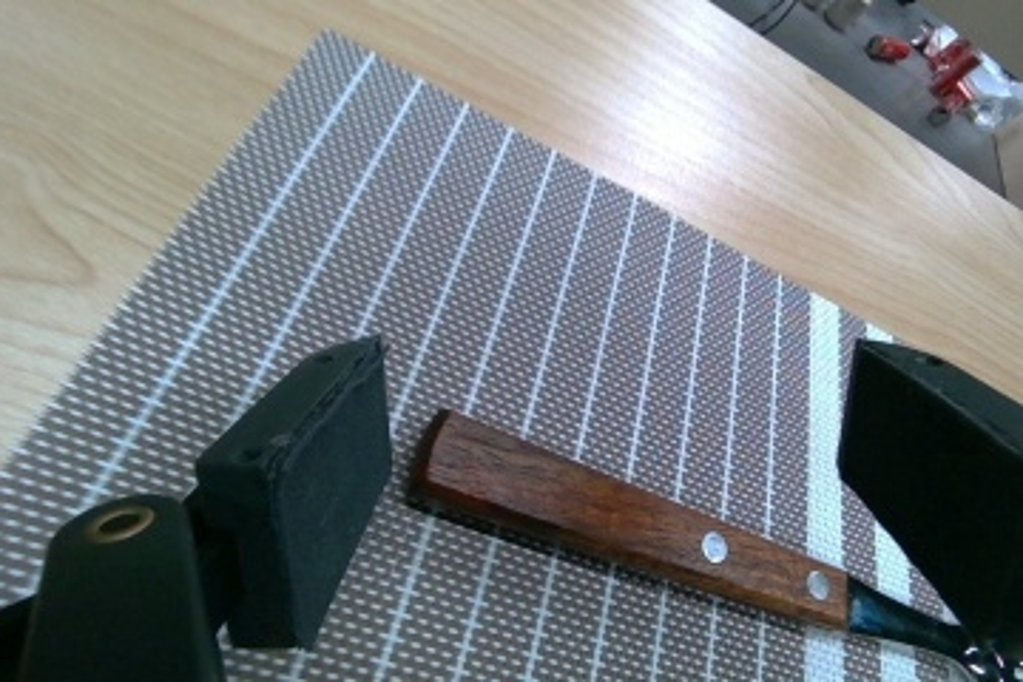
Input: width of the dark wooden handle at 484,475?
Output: 14 mm
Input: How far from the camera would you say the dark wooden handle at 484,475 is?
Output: 112 mm
